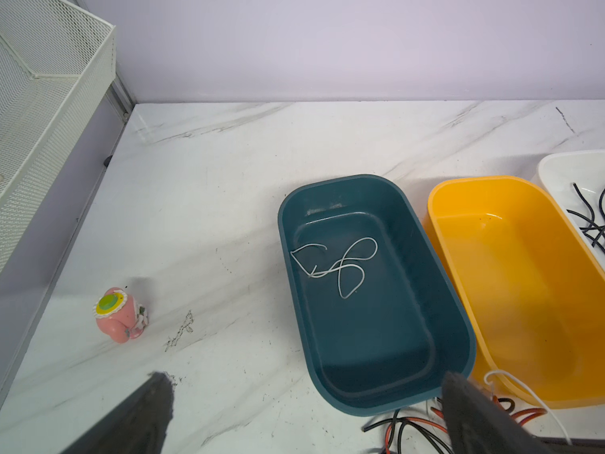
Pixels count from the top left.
Query: If this image is rotated 90 degrees clockwise, would the pink toy end up above or below the gripper?
Result: Above.
Query: If the centre marker had to be moved to sit on the pink toy, should the marker go left or right?
Result: Left.
Query: If an object sitting exactly at the photo's centre swapped places with the yellow tub at (557,331), which way would the yellow tub at (557,331) move, left or right?
Result: Left.
